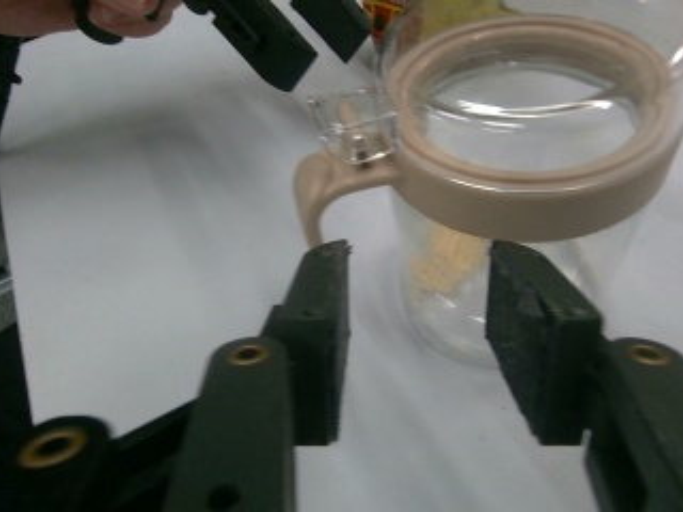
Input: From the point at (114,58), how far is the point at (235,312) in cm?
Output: 29.3 centimeters
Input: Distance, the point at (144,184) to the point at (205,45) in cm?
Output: 15.8 centimeters
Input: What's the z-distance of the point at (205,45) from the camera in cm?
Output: 37.9 centimeters
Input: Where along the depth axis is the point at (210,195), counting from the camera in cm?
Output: 26.6 centimeters
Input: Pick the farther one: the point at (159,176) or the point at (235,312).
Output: the point at (159,176)
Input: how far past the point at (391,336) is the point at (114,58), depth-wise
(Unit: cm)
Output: 20.4 centimeters
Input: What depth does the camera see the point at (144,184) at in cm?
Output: 28.4 centimeters
